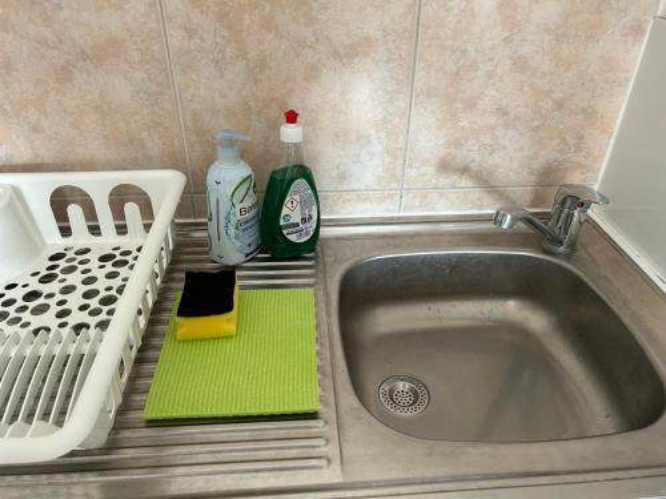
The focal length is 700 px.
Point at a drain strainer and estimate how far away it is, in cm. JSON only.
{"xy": [404, 395], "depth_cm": 99.1}
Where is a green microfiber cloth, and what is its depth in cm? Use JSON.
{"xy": [243, 363], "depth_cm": 83.5}
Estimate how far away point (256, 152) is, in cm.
101.7
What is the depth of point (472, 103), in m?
1.002
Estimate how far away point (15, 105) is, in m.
0.949
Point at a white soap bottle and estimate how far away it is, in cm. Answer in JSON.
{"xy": [232, 204], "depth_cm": 92.6}
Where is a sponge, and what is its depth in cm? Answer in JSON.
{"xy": [208, 305], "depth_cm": 85.6}
